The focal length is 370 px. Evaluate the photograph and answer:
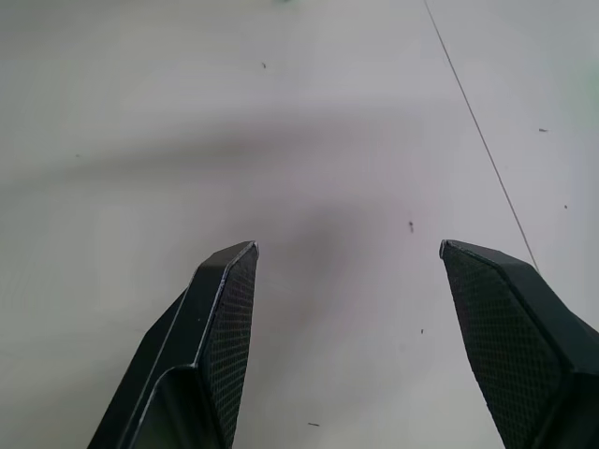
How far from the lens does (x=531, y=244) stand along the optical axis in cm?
24.9

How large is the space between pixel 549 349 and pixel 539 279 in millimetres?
17

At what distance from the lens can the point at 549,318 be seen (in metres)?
0.062

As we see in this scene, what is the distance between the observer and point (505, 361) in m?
0.070

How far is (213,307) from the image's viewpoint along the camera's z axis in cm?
6.7

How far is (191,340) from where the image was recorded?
6.1cm

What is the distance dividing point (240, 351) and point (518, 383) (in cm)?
5.4

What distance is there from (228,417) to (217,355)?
0.015 m

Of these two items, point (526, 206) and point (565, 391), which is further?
point (526, 206)

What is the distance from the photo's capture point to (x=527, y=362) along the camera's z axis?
6.3 cm

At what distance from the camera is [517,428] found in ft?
0.221

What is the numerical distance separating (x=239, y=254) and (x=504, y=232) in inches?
8.79

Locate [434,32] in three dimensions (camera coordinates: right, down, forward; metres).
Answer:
(0.108, -0.148, 0.282)

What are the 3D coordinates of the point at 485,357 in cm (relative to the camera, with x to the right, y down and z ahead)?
(4.0, 2.8, 7.8)

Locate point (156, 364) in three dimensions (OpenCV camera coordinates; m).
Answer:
(-0.022, 0.022, 0.059)

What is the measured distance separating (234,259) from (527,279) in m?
0.059

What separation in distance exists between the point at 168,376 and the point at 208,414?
0.038ft

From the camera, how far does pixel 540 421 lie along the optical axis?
6.1 centimetres

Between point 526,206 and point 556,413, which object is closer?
point 556,413

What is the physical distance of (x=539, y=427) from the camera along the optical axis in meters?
0.062
